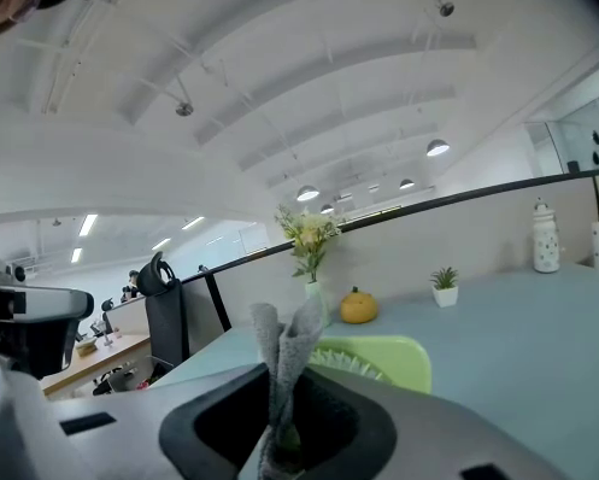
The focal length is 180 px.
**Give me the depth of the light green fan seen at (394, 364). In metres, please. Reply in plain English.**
The estimated depth of the light green fan seen at (394, 364) from the camera is 0.083 metres.

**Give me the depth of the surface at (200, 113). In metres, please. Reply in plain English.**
The estimated depth of the surface at (200, 113) from the camera is 2.509 metres.

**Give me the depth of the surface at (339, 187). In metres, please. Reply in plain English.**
The estimated depth of the surface at (339, 187) from the camera is 5.895 metres.

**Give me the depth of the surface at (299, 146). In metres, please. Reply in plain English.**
The estimated depth of the surface at (299, 146) from the camera is 4.164 metres.

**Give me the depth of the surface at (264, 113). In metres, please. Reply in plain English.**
The estimated depth of the surface at (264, 113) from the camera is 3.077 metres.

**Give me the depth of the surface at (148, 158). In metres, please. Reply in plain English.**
The estimated depth of the surface at (148, 158) from the camera is 2.233 metres.

